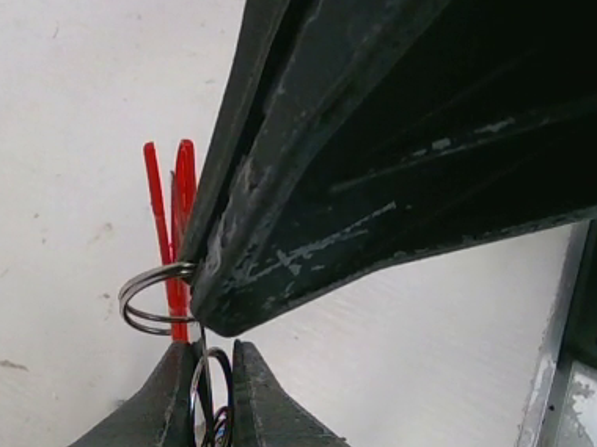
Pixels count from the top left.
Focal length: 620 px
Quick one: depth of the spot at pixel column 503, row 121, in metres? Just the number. 0.076
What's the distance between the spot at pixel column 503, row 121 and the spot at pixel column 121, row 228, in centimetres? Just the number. 27.9
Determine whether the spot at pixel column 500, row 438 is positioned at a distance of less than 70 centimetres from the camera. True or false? true
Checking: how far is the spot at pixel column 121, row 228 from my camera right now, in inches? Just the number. 12.9
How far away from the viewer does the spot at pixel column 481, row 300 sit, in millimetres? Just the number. 348
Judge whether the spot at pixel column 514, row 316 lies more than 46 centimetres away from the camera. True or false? false
